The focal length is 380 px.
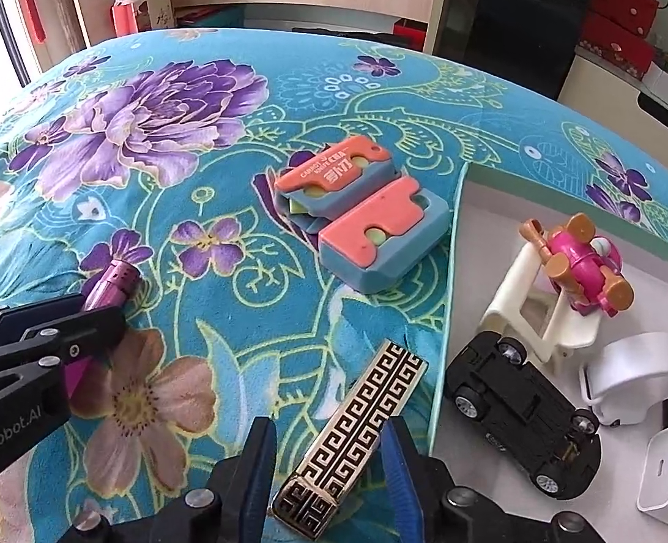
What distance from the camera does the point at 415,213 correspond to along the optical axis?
0.606ft

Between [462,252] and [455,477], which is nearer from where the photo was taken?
[455,477]

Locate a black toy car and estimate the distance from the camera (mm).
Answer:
(526,413), 116 mm

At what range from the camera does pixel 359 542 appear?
10.8 cm

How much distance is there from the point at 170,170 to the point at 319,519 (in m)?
0.213

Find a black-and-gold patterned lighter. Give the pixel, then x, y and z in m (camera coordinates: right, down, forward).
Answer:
(358,431), at (0.009, 0.055, 0.122)

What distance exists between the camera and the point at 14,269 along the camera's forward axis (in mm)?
169

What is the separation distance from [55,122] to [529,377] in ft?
1.355

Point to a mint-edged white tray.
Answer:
(456, 291)

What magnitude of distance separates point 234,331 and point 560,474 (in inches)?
5.66

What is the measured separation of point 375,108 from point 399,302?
0.171 metres

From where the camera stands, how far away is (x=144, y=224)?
19.1 centimetres

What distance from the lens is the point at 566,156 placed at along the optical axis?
0.263 metres

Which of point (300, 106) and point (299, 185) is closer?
point (299, 185)

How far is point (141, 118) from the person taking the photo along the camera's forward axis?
263mm

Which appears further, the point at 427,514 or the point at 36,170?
the point at 36,170

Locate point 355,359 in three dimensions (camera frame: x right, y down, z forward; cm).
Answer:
(0.9, 3.7, 15.4)

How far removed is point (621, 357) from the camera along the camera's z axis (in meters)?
0.120

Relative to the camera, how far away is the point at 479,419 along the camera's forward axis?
117 millimetres

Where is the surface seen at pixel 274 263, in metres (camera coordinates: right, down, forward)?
(-0.029, -0.004, 0.182)
